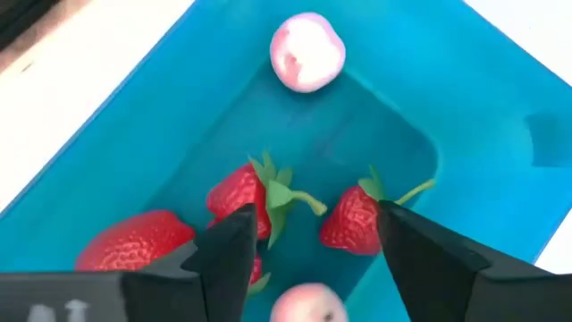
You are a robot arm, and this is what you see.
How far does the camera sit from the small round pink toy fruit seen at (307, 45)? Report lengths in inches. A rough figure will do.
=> 5 inches
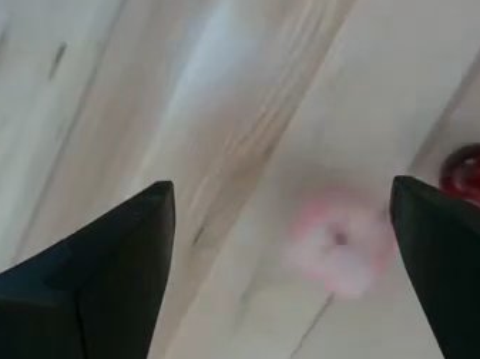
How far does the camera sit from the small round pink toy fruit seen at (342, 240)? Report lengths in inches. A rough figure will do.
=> 7 inches
